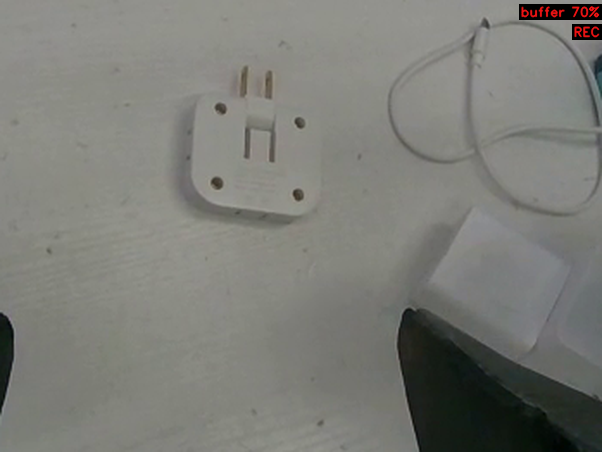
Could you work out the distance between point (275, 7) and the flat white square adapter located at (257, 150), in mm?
89

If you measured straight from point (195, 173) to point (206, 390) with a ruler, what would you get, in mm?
95

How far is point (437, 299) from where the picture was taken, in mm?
325

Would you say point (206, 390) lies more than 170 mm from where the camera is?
Yes.

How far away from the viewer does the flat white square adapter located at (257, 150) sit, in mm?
309

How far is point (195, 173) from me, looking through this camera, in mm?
296

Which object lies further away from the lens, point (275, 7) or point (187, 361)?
point (275, 7)

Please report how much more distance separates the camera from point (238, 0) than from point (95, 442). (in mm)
71

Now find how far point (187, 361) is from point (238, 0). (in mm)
181

